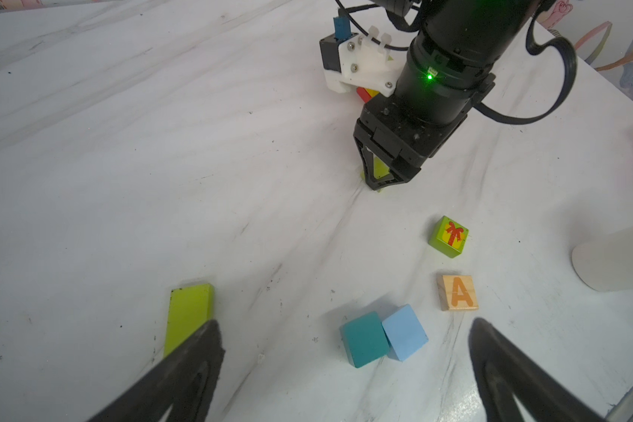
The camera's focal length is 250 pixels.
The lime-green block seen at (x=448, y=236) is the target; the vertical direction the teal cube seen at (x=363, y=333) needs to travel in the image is up.
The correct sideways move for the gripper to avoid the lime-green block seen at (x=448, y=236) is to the left.
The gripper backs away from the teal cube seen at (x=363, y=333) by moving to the left.
